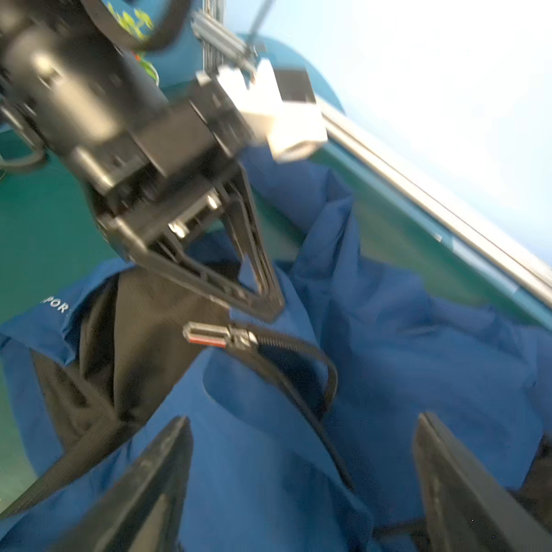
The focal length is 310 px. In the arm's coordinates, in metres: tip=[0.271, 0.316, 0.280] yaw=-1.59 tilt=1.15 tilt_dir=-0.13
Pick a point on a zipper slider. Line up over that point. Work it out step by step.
Zipper slider: at (234, 337)
Going straight down, the gripper lands at: (224, 492)
Gap right in the image ~ -0.017 m (as if seen from straight overhead; perspective puts the point's pixel right of the landing spot)
Gap up in the image ~ 0.053 m
Image right, in the arm's axes = (cos(yaw), sin(yaw)) = (cos(-1.59), sin(-1.59)) = (-0.019, -1.000)
Image up, in the arm's axes = (-sin(yaw), cos(yaw)) = (1.000, -0.019)
Move = gap right * image right + gap up * image up = -0.017 * (-0.019, -1.000) + 0.053 * (1.000, -0.019) = (0.053, 0.016) m
Goal = tip + move = (0.271, 0.316) + (0.053, 0.016) = (0.324, 0.332) m
Length of the move = sqrt(0.053**2 + 0.016**2) = 0.055 m
Already lined up (within 0.02 m)? 0.055 >= 0.02, so no
